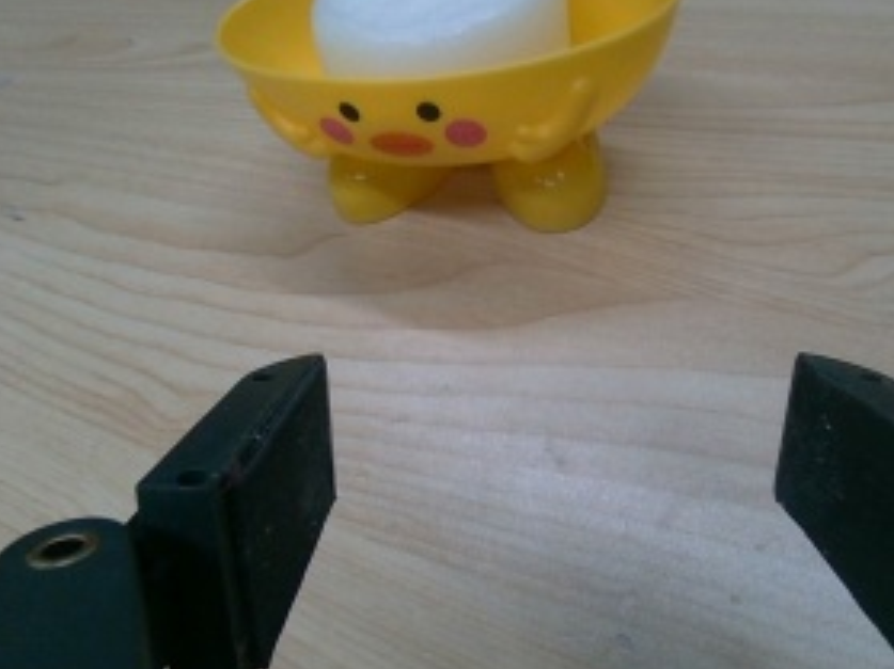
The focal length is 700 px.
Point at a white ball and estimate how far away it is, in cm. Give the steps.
Position in the image: (392, 33)
Edge pixels: (315, 33), (568, 33)
Size in the image = 568 - 315 = 253 px
Real size ≈ 6.3 cm
Distance from the camera = focal length · real size / size in the image = 700 · 6.3 / 253 = 17.4 cm
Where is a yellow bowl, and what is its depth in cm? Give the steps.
Position in the image: (511, 110)
Edge pixels: (245, 80), (642, 80)
Size in the image = 642 - 245 = 397 px
Real size ≈ 10.0 cm
Distance from the camera = focal length · real size / size in the image = 700 · 10.0 / 397 = 17.6 cm
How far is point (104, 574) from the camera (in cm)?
6.3
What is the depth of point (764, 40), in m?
0.236
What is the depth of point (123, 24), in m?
0.347
